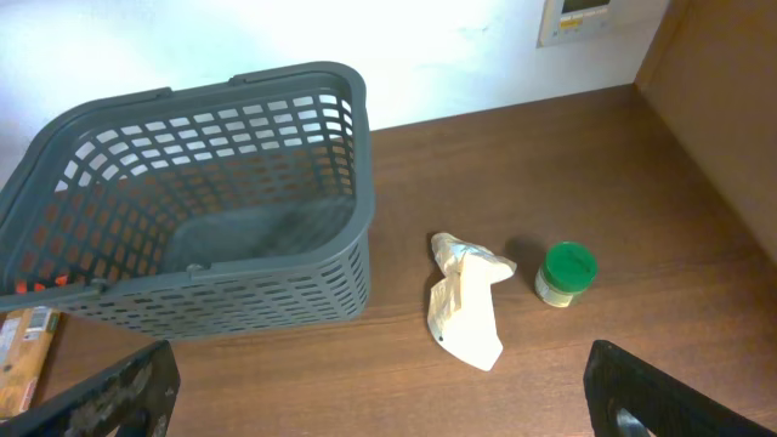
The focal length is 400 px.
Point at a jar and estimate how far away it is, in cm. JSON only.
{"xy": [567, 271], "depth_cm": 51.9}
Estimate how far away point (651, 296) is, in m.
0.570
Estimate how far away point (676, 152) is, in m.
0.704
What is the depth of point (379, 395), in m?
0.543
